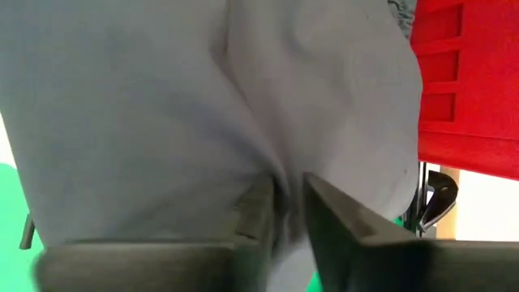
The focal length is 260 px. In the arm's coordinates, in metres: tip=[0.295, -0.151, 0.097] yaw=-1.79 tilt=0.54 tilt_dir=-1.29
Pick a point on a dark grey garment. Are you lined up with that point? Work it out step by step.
Dark grey garment: at (280, 173)
Spot straight below the gripper: (284, 191)
Offset right in the image ≈ -0.004 m
Offset up in the image ≈ 0.008 m
Image right, in the arm's axes = (cos(yaw), sin(yaw)) = (cos(-1.79), sin(-1.79)) = (-0.217, -0.976)
Image up, in the arm's axes = (-sin(yaw), cos(yaw)) = (0.976, -0.217)
Move = offset right × image right + offset up × image up = -0.004 × (-0.217, -0.976) + 0.008 × (0.976, -0.217) = (0.009, 0.002) m
New position = tip + move = (0.295, -0.151) + (0.009, 0.002) = (0.304, -0.149) m
Distance to move = √(0.009² + 0.002²) = 0.009 m
Lined up (within 0.02 m)? 0.009 < 0.02, so yes
